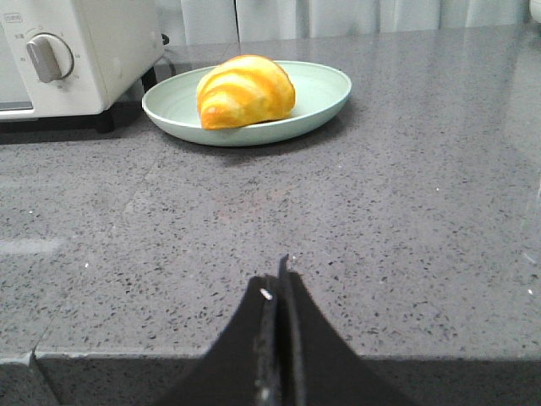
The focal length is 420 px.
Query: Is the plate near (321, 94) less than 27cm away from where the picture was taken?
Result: no
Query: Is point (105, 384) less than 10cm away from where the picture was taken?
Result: no
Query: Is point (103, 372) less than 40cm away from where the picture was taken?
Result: yes
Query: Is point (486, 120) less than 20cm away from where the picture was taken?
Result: no
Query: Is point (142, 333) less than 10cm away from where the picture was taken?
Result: no
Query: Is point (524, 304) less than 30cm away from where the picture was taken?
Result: yes
